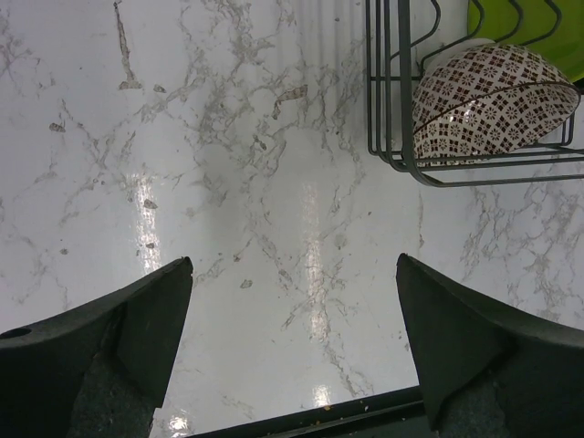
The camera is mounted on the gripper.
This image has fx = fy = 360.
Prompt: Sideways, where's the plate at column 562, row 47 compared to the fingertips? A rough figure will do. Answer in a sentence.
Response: Centering the tool tip on the plate at column 562, row 47 calls for a sideways translation of 19 centimetres to the right.

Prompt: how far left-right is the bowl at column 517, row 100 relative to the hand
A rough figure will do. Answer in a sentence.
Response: To be in line with the bowl at column 517, row 100, the fingertips should slide 17 centimetres to the right.

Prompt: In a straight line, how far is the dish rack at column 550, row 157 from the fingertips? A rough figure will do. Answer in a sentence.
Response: From the fingertips, the distance to the dish rack comes to 35 centimetres.

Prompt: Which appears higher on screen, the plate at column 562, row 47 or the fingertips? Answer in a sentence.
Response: In the shot, the plate at column 562, row 47 appears higher than the fingertips.

